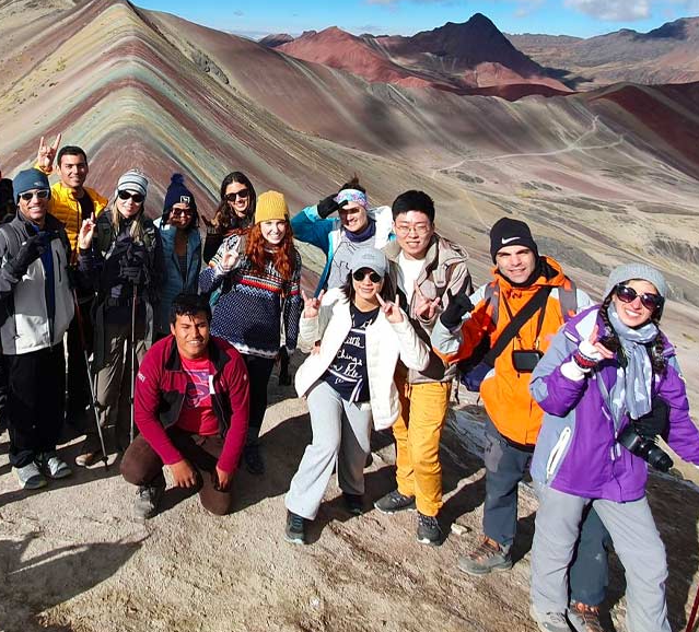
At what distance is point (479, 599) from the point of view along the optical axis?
365 centimetres

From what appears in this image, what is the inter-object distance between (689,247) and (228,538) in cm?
2672

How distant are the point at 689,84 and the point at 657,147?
15543 millimetres

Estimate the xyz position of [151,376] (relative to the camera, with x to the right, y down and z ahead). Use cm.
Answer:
(-108, 33, 352)

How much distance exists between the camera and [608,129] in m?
46.8

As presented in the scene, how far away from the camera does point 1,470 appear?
13.4 feet

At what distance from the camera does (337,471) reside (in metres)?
4.22

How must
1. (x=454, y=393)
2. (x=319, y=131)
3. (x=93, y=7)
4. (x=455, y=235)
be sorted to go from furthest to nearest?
(x=319, y=131) > (x=93, y=7) > (x=455, y=235) > (x=454, y=393)

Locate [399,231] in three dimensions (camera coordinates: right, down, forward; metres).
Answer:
(0.27, -0.47, 3.66)

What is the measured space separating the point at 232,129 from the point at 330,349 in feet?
43.7

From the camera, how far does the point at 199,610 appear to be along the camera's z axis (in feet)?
10.3

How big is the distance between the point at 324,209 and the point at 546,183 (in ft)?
106

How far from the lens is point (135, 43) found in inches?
662

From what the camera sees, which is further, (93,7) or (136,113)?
(93,7)

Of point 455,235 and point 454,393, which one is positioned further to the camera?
point 455,235

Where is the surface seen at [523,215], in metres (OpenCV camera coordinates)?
(6.29, -3.73, 24.72)

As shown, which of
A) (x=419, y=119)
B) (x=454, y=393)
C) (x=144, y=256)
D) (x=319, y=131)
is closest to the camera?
(x=144, y=256)

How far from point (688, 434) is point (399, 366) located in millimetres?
1383

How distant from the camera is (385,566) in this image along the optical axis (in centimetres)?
376

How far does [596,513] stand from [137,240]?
2.96 metres

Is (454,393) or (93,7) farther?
(93,7)

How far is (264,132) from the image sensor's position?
18.3m

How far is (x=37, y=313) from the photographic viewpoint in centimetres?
362
